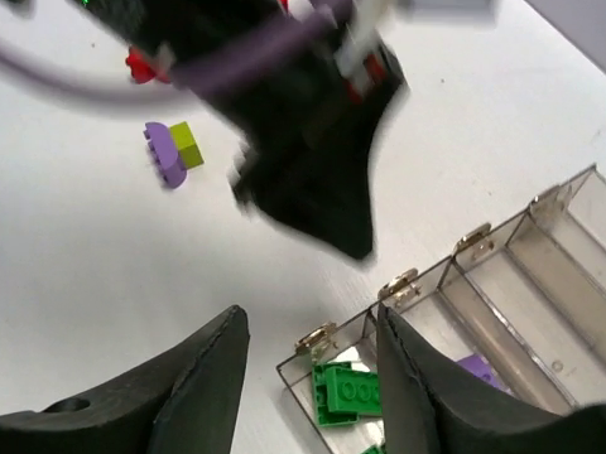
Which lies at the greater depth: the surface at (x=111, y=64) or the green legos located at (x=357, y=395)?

The surface at (x=111, y=64)

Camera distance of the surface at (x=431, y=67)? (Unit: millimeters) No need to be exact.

567 mm

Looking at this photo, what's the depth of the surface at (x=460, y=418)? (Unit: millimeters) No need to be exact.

66 mm

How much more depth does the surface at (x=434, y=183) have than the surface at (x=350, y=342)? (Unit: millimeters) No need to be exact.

89 mm

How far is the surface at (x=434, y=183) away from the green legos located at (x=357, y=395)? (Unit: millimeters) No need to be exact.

232 mm

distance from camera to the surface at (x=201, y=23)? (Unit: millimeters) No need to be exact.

222 mm

